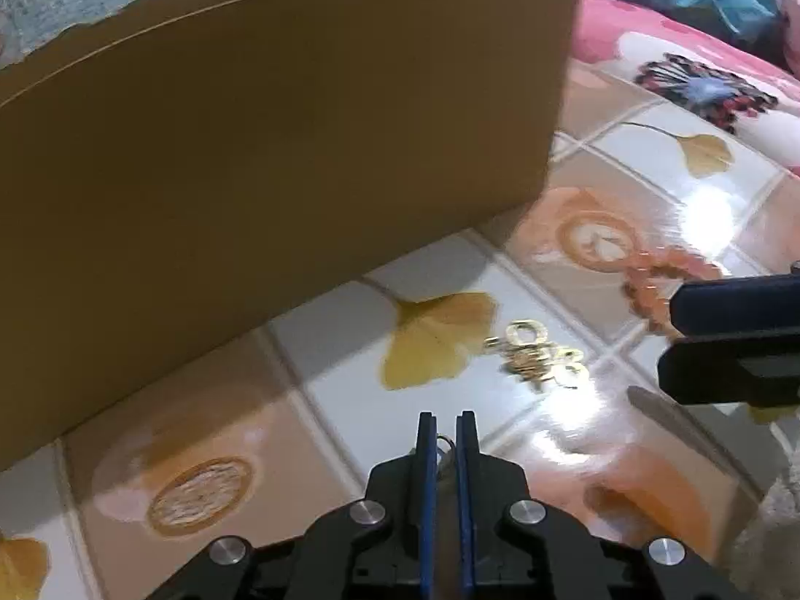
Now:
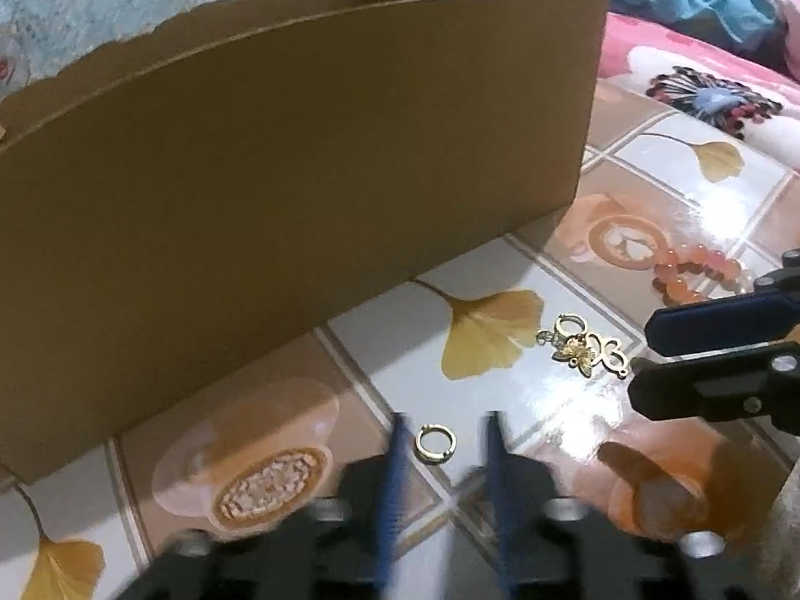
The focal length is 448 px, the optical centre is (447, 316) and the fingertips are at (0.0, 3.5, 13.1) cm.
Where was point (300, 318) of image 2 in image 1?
[242, 317]
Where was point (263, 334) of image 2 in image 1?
[200, 334]
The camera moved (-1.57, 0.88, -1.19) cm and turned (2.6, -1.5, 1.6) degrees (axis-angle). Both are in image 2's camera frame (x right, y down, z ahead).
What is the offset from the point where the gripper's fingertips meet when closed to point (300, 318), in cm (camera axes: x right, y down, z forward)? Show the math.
In image 1: (242, 317)
Lens distortion: too large to triangulate
Depth by eye ≈ 16.1 cm
Right of the camera ≈ -5.5 cm
Down from the camera ≈ 0.1 cm
From the fingertips = (right, down, depth) − fingertips = (-5.5, 0.1, 16.1) − (0.0, 3.5, 13.1) = (-5.5, -3.4, 3.0) cm
Would closing now pinch that exact spot? no
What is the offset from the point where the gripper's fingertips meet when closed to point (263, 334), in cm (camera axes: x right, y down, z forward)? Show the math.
In image 1: (200, 334)
Lens distortion: too large to triangulate
Depth by eye ≈ 15.4 cm
Right of the camera ≈ -6.7 cm
Down from the camera ≈ 0.6 cm
From the fingertips = (right, down, depth) − fingertips = (-6.7, 0.6, 15.4) − (0.0, 3.5, 13.1) = (-6.7, -2.9, 2.3) cm
Would closing now pinch that exact spot? no
